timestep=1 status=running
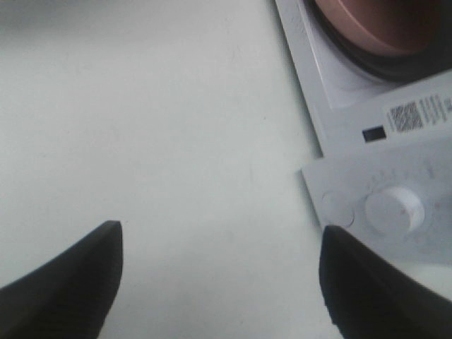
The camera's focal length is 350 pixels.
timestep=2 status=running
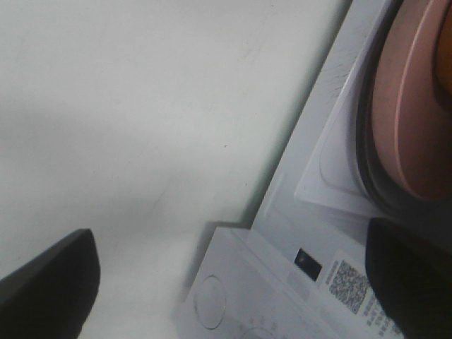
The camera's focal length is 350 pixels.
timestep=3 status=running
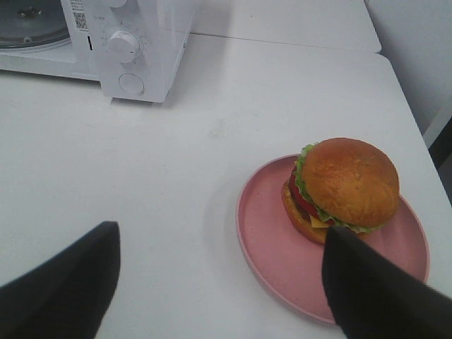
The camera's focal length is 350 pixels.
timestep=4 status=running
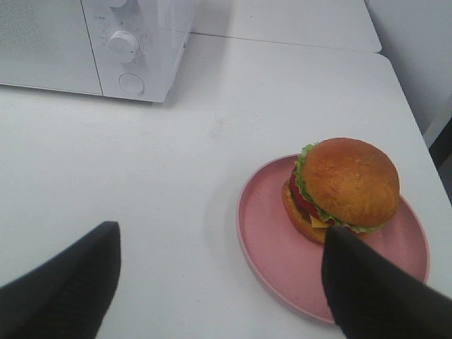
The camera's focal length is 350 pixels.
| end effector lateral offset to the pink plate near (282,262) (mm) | 63 to the right |
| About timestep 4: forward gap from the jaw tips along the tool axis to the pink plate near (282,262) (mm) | 202 |
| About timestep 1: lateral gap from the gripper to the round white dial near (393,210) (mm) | 128 to the right |
